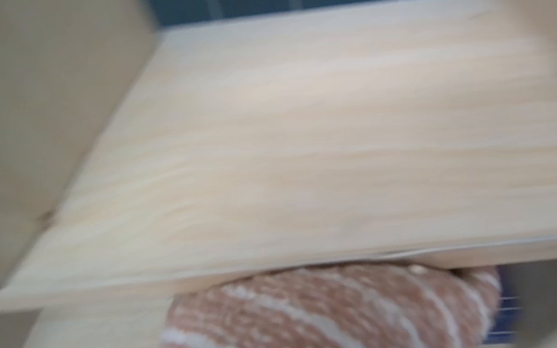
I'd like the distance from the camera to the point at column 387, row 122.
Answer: 9.5 centimetres
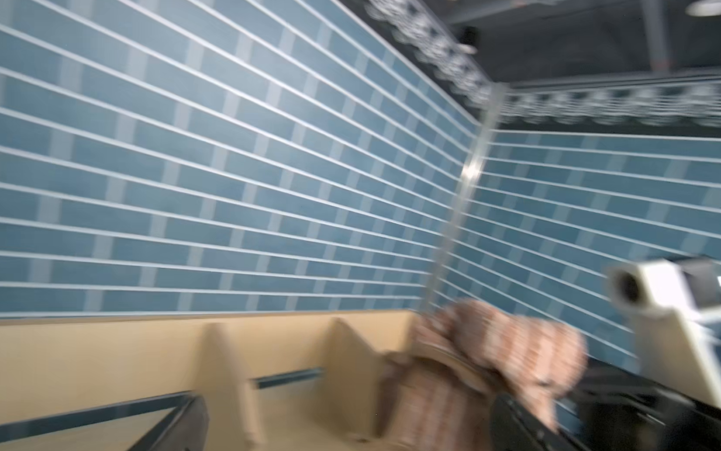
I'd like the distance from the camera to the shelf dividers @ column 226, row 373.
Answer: 26.3 centimetres
